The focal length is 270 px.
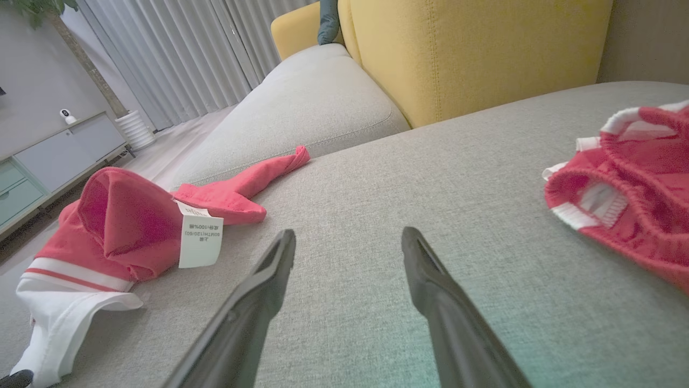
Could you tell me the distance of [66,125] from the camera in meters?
2.27

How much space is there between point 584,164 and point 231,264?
253 mm

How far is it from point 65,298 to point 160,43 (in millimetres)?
3991

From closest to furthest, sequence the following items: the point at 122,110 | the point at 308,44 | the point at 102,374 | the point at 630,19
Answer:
the point at 102,374 < the point at 630,19 < the point at 308,44 < the point at 122,110

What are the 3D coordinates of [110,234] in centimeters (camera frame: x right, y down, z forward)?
(-17.0, 1.3, 18.9)

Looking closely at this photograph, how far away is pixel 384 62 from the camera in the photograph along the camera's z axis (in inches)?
28.18

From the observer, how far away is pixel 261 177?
30.7 centimetres

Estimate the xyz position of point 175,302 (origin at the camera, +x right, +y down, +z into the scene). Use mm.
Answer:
(-127, 65, 198)

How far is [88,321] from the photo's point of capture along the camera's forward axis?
0.17 metres

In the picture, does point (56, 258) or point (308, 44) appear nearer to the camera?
point (56, 258)

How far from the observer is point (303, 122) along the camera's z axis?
0.57m

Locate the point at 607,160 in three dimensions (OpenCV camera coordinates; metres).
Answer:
(0.157, -0.033, 0.152)

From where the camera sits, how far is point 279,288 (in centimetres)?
8.4

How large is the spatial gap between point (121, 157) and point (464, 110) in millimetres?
3493

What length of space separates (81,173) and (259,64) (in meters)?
2.19

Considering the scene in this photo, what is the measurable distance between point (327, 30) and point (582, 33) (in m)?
2.02

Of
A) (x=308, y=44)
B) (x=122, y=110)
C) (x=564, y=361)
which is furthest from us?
(x=122, y=110)

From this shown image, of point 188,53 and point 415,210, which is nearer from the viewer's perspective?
point 415,210

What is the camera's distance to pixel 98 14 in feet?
9.05

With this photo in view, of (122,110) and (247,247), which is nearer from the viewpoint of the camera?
(247,247)

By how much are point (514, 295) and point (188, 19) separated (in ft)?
13.13

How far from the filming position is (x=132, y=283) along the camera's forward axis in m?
0.23

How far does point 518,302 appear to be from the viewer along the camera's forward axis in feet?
0.43
